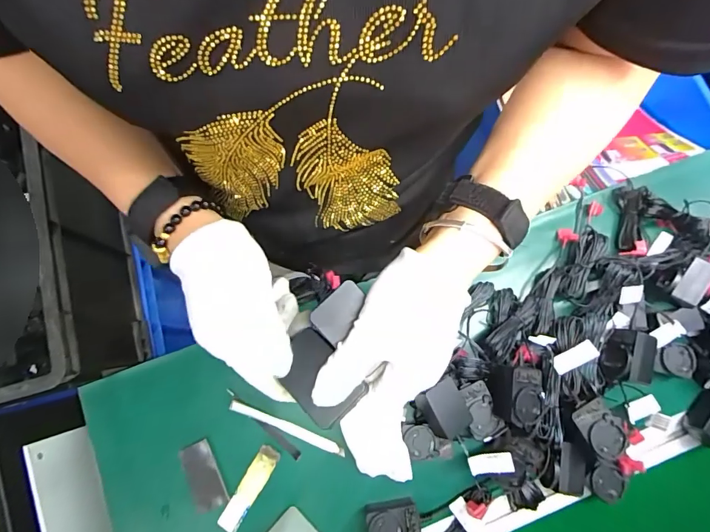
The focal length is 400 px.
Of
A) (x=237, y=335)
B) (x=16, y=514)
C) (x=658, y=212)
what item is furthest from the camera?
(x=658, y=212)

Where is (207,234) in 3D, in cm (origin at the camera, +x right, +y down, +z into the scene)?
(-9.6, -2.0, 26.0)

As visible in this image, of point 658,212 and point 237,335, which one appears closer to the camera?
point 237,335

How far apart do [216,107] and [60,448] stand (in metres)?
0.56

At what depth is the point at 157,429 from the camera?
0.48 metres

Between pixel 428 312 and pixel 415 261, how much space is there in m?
0.04

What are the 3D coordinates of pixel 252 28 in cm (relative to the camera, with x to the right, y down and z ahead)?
(-4.2, -9.7, 16.2)

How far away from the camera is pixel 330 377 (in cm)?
24.8

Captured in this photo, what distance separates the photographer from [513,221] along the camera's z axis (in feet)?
0.83

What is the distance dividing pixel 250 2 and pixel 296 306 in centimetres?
20.0

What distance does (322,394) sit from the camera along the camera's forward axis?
0.809 feet

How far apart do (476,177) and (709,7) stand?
14.0cm

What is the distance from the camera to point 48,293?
1.518ft

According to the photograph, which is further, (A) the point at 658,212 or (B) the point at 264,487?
(A) the point at 658,212

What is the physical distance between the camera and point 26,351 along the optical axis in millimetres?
614

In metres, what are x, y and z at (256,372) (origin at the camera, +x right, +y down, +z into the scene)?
(-0.065, 0.071, 0.268)

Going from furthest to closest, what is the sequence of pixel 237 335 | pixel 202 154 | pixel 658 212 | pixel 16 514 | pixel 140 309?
pixel 140 309 > pixel 658 212 > pixel 16 514 > pixel 237 335 > pixel 202 154

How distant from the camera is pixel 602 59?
26.8 cm

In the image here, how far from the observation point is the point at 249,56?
171 mm

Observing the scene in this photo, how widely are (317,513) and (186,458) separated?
0.16m

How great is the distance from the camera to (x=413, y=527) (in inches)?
17.29

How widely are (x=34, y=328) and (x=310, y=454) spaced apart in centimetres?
48.5

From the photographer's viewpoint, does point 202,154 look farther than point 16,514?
No
